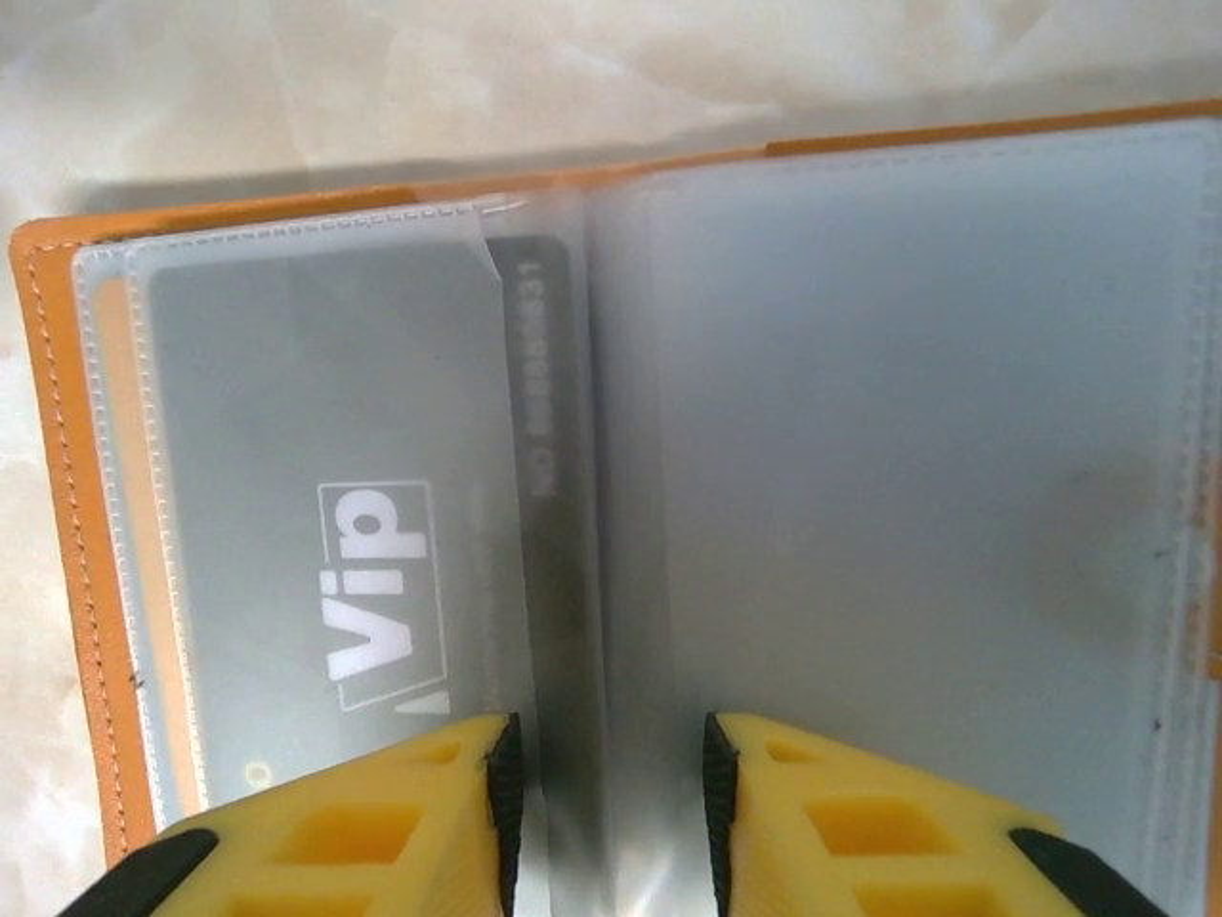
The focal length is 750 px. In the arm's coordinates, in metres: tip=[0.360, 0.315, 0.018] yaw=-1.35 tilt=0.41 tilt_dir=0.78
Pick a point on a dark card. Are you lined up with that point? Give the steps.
Dark card: at (545, 363)
Going straight down, the gripper lands at: (616, 750)
Offset right in the image ~ -0.008 m
Offset up in the image ~ 0.048 m
Image right, in the arm's axes = (cos(yaw), sin(yaw)) = (cos(-1.35), sin(-1.35)) = (0.219, -0.976)
Image up, in the arm's axes = (-sin(yaw), cos(yaw)) = (0.976, 0.219)
Move = offset right * image right + offset up * image up = -0.008 * (0.219, -0.976) + 0.048 * (0.976, 0.219) = (0.045, 0.018) m
Goal = tip + move = (0.360, 0.315) + (0.045, 0.018) = (0.405, 0.333) m
Length of the move = sqrt(0.045**2 + 0.018**2) = 0.048 m
Lined up (within 0.02 m)? 0.048 >= 0.02, so no
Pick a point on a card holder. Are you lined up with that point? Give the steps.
Card holder: at (62, 478)
Going straight down, the gripper lands at: (616, 750)
Offset right in the image ~ -0.080 m
Offset up in the image ~ 0.032 m
Image right, in the arm's axes = (cos(yaw), sin(yaw)) = (cos(-1.35), sin(-1.35)) = (0.219, -0.976)
Image up, in the arm's axes = (-sin(yaw), cos(yaw)) = (0.976, 0.219)
Move = offset right * image right + offset up * image up = -0.080 * (0.219, -0.976) + 0.032 * (0.976, 0.219) = (0.014, 0.085) m
Goal = tip + move = (0.360, 0.315) + (0.014, 0.085) = (0.374, 0.400) m
Length of the move = sqrt(0.014**2 + 0.085**2) = 0.086 m
Lined up (within 0.02 m)? 0.086 >= 0.02, so no
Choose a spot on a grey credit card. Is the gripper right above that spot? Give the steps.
Grey credit card: at (287, 440)
Going straight down, the gripper lands at: (616, 750)
Offset right in the image ~ -0.041 m
Offset up in the image ~ 0.038 m
Image right, in the arm's axes = (cos(yaw), sin(yaw)) = (cos(-1.35), sin(-1.35)) = (0.219, -0.976)
Image up, in the arm's axes = (-sin(yaw), cos(yaw)) = (0.976, 0.219)
Move = offset right * image right + offset up * image up = -0.041 * (0.219, -0.976) + 0.038 * (0.976, 0.219) = (0.028, 0.048) m
Goal = tip + move = (0.360, 0.315) + (0.028, 0.048) = (0.388, 0.363) m
Length of the move = sqrt(0.028**2 + 0.048**2) = 0.056 m
Lined up (within 0.02 m)? 0.056 >= 0.02, so no
